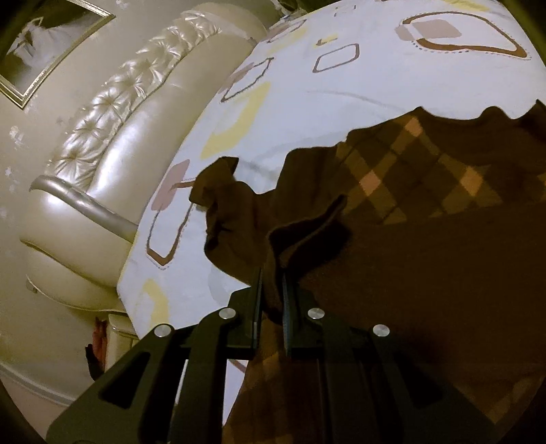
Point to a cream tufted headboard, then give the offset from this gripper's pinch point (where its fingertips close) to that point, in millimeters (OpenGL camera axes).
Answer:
(112,143), offset (-617, 328, -468)

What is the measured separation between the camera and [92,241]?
1.742 feet

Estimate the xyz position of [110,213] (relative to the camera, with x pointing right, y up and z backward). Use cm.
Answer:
(-57.2, 2.1, -57.9)

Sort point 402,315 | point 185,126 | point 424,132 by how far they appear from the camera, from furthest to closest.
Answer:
point 185,126, point 424,132, point 402,315

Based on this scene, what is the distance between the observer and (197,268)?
30.5 centimetres

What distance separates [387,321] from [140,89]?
1062 mm

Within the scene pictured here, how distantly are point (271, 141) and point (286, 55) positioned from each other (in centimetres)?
46.5

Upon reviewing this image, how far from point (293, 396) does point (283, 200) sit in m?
0.185

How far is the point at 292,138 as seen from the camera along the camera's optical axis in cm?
28.7

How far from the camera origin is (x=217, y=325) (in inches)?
2.80

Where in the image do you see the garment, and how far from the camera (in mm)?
[426,170], 138 mm

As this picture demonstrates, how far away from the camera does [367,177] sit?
176 mm

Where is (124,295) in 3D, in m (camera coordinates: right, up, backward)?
(-0.476, -0.247, -0.521)

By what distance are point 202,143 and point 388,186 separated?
0.563m

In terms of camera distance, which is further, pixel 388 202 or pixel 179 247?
pixel 179 247

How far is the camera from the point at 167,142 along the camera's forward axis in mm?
725

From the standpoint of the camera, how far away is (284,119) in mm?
330

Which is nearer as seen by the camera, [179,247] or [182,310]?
[182,310]

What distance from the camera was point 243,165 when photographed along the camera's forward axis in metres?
0.346
